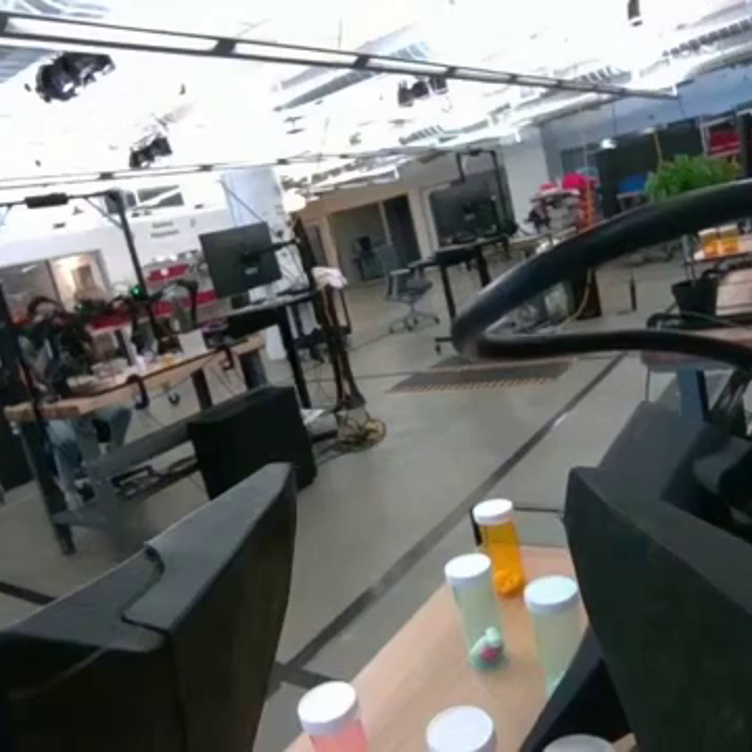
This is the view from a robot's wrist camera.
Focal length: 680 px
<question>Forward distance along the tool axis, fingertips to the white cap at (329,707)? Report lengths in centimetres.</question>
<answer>12.7 centimetres</answer>
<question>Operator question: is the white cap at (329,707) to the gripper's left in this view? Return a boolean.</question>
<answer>true</answer>
